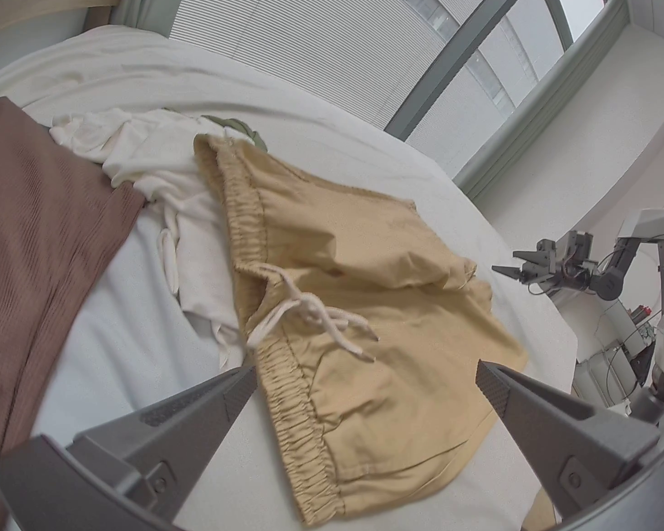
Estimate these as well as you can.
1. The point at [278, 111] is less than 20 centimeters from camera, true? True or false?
false
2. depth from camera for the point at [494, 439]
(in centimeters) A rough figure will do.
21 centimeters
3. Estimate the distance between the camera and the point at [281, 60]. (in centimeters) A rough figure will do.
87 centimeters
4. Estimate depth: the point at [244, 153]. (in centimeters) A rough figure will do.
21 centimeters
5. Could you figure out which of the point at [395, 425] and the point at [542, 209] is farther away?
the point at [542, 209]
